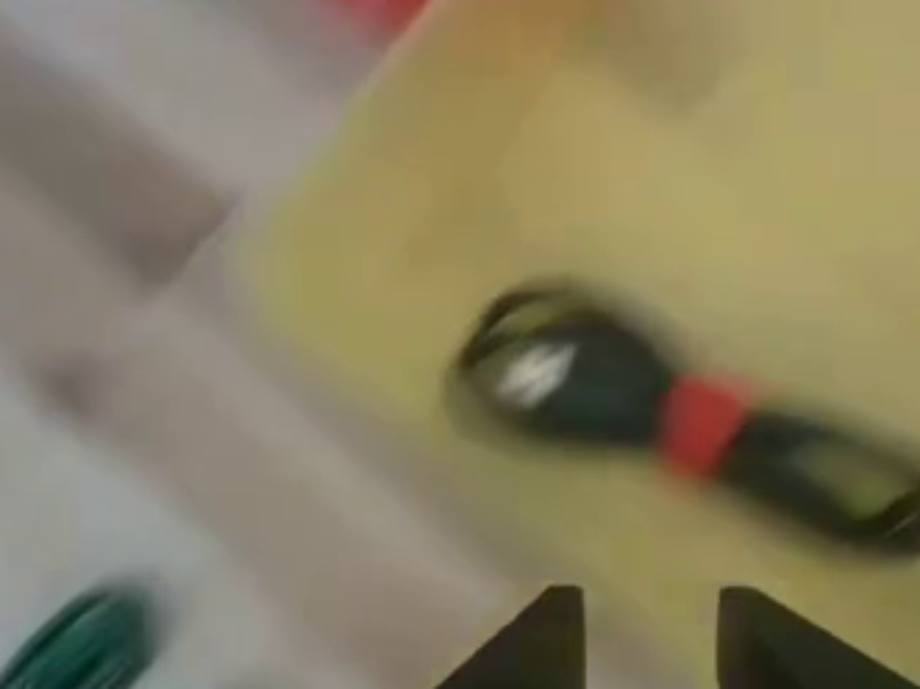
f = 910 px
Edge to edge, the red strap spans 1.9 centimetres.
